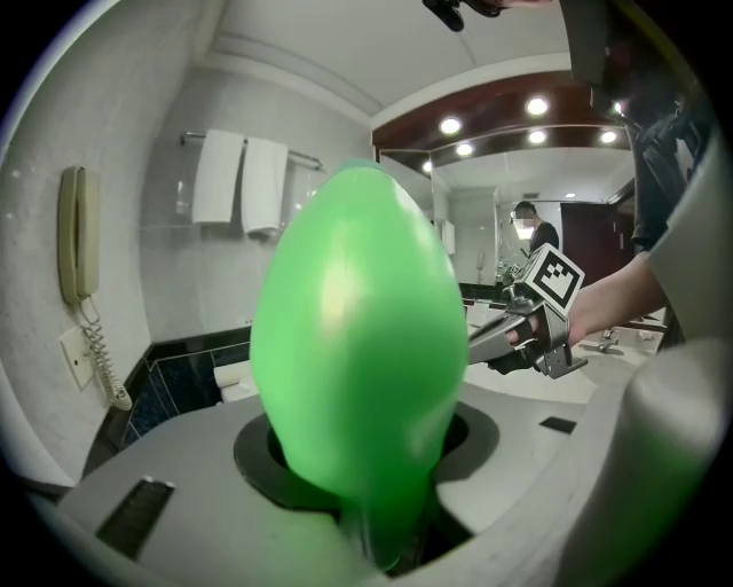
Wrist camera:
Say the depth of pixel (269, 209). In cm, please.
54.9 cm or so.
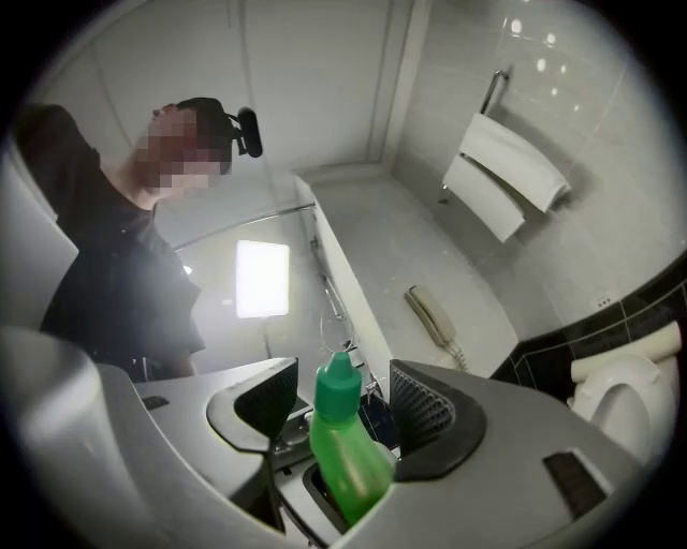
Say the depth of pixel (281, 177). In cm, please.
82.0 cm or so.
